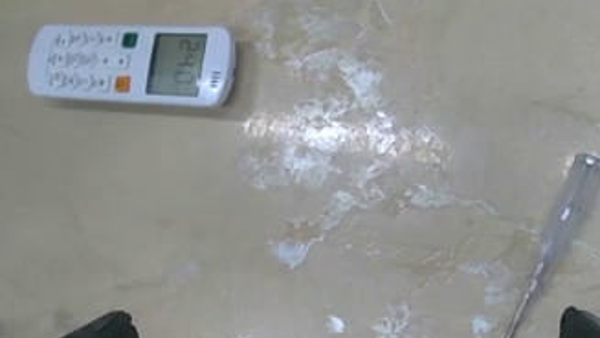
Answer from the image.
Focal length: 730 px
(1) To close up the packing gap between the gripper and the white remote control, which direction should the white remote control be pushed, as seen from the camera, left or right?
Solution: right
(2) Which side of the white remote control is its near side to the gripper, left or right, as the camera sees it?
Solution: right
